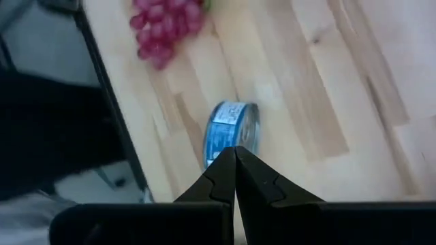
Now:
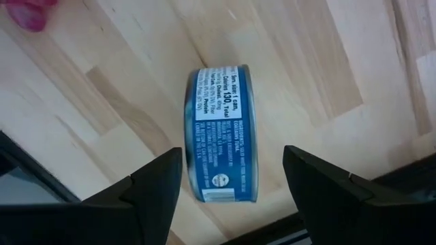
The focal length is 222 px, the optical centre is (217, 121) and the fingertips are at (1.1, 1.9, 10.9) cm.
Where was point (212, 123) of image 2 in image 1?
[220, 124]
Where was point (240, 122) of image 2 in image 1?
[233, 126]
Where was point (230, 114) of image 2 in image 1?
[230, 122]
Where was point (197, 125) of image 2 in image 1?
[213, 124]
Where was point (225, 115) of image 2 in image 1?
[228, 121]
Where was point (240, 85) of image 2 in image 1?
[242, 110]
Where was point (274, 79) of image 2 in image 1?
[282, 122]
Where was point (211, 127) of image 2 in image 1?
[219, 126]
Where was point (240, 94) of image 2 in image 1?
[239, 114]
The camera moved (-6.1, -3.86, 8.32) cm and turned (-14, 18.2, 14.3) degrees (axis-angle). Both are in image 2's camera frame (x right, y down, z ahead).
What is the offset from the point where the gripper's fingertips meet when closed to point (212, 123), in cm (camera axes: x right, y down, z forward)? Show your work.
Match in image 1: (220, 124)
Lens distortion: small
Without the rotation = (220, 124) rotated by (14, -18.2, -14.3) degrees = (140, 76)
Parallax in x = 140 - 212 = -72 px
Pixels from centre = 140 - 217 = -77 px
Depth = (focal length × move right - pixels from centre × move ahead) / parallax = (222 × (-6.1) - (-77) × 8.32) / (-72) = (-1354.2 - (-640.64)) / (-72) = -713.56 / (-72) = 9.9 cm
Right of the camera = (x - centre x) × depth / focal length = (212 - 217) × 9.9 / 222 = -0.2 cm
Down from the camera = (y - centre y) × depth / focal length = (123 - 121) × 9.9 / 222 = 0.1 cm
From the fingertips = (right, down, depth) - fingertips = (-0.2, 0.1, 9.9) - (1.1, 1.9, 10.9) = (-1.3, -1.8, -1.0) cm
Between the fingers? no
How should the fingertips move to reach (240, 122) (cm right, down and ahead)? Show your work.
Match in image 1: (233, 126)
Lens distortion: small
Without the rotation = (233, 126) rotated by (14, -18.2, -14.3) degrees = (155, 75)
Parallax in x = 155 - 240 = -85 px
Pixels from centre = 155 - 217 = -62 px
Depth = (focal length × move right - pixels from centre × move ahead) / parallax = (222 × (-6.1) - (-62) × 8.32) / (-85) = (-1354.2 - (-515.84)) / (-85) = -838.36 / (-85) = 9.9 cm
Right of the camera = (x - centre x) × depth / focal length = (240 - 217) × 9.9 / 222 = 1.0 cm
Down from the camera = (y - centre y) × depth / focal length = (122 - 121) × 9.9 / 222 = 0.0 cm
From the fingertips = (right, down, depth) - fingertips = (1.0, 0.0, 9.9) - (1.1, 1.9, 10.9) = (-0.1, -1.9, -1.0) cm
Between the fingers? no
